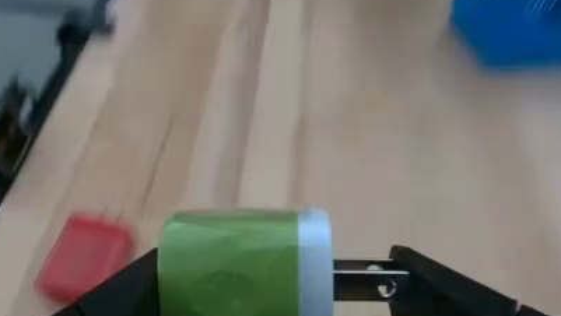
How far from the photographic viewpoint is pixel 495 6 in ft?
1.483

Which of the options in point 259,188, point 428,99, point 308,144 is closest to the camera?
point 259,188

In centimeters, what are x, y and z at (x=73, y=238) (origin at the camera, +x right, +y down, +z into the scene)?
(-13.2, 5.1, 27.4)

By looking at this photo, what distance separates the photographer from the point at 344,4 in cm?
51.0

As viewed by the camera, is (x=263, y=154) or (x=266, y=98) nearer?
(x=263, y=154)

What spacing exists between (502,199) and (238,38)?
0.913ft

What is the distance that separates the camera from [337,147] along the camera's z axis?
376 mm

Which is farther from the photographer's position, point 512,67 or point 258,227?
point 512,67

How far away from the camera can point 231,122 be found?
386 mm

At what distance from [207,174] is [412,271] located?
0.894 ft

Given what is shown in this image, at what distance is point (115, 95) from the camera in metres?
0.399

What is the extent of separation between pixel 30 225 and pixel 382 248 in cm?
25.0

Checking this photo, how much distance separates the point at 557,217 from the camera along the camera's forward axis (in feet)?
1.138

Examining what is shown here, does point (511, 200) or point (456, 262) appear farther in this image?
point (511, 200)

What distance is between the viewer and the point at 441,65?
1.485 feet

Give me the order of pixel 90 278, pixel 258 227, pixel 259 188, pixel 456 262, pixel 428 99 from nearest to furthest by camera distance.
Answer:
pixel 258 227, pixel 90 278, pixel 456 262, pixel 259 188, pixel 428 99

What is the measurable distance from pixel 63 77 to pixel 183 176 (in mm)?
167

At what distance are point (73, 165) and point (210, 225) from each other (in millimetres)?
294

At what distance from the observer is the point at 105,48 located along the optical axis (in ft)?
1.448

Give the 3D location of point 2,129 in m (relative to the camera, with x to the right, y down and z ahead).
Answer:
(-0.202, -0.021, 0.311)

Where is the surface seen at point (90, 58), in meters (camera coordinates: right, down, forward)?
(-0.185, -0.097, 0.431)

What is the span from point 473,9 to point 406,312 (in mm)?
460

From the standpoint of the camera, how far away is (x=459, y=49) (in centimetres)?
47.0
